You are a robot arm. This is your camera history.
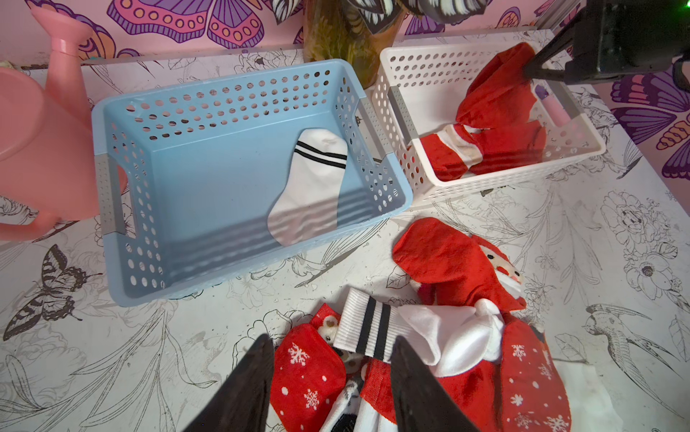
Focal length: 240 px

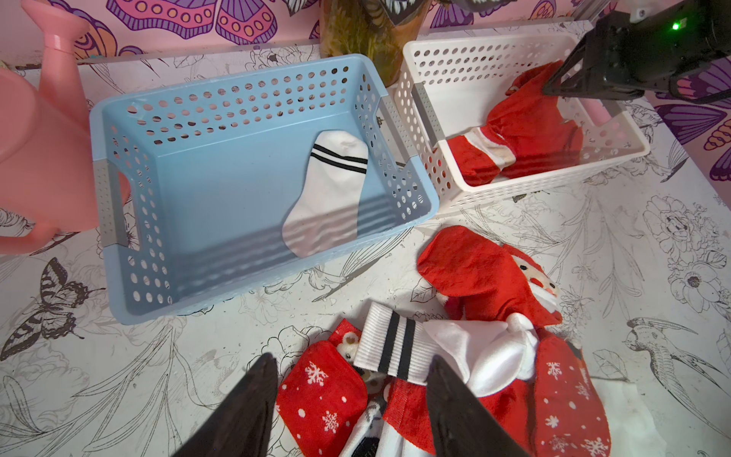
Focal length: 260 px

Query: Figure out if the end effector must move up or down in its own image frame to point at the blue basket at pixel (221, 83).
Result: To point right at the blue basket at pixel (221, 83), the image-frame shift for the gripper is up.
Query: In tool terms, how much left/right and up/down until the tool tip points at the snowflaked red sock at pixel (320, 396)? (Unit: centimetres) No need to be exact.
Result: For the TCP to aim directly at the snowflaked red sock at pixel (320, 396), the required in-plane correction is 3 cm left and 16 cm down.
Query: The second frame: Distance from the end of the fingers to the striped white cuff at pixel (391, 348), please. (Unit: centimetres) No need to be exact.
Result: Distance from the claw tips to the striped white cuff at pixel (391, 348) is estimated at 18 cm.
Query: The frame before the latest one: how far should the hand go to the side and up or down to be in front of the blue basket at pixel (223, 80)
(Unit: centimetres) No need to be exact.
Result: The alignment correction needed for the blue basket at pixel (223, 80) in the end effector's frame is 13 cm left and 9 cm up.
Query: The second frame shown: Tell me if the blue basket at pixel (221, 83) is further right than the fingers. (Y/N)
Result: N
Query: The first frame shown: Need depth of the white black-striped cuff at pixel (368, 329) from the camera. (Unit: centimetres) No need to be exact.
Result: Measured from the camera, the white black-striped cuff at pixel (368, 329) is 26 cm away.
